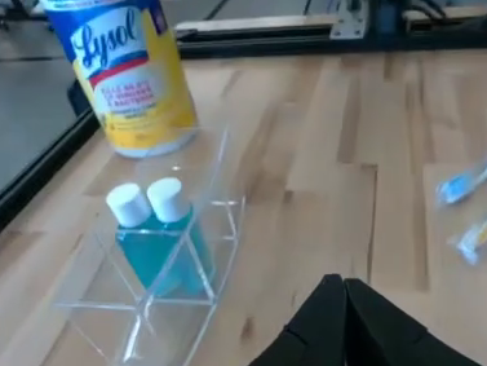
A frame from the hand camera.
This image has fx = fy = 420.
Query: Is the white cap at column 127, row 202 more than 10 mm in width? Reply YES or NO.
Result: YES
Query: In the camera's frame, what displacement brings the blue toothbrush at column 454, row 190 to where the white cap at column 127, row 202 is? Give left/right, up/down and forward/back. [mm] Positive means right and down and forward.
Result: [-243, 15, -97]
